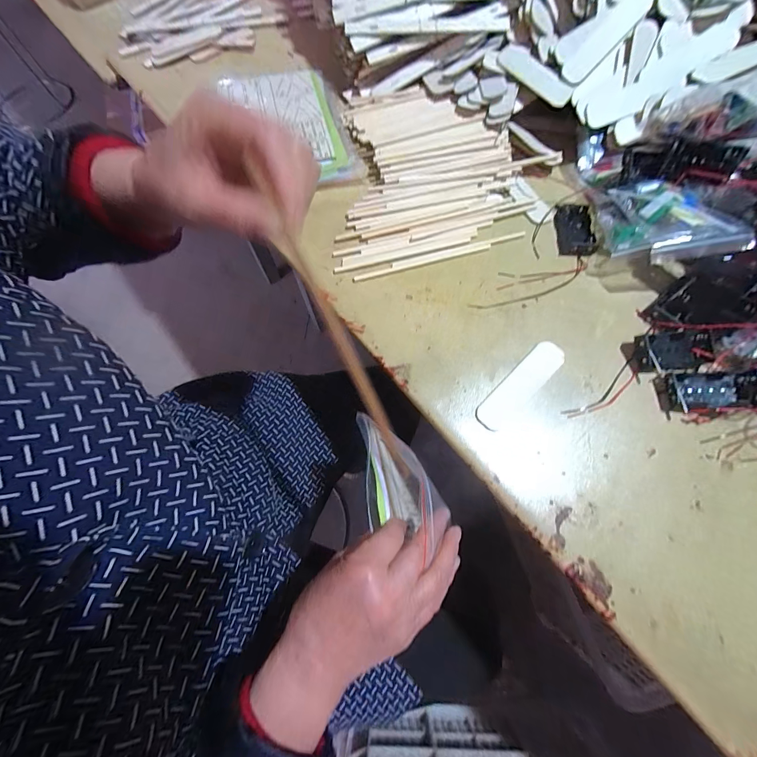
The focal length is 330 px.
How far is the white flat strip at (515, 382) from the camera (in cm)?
29.6
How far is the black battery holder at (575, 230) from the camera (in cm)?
35.4
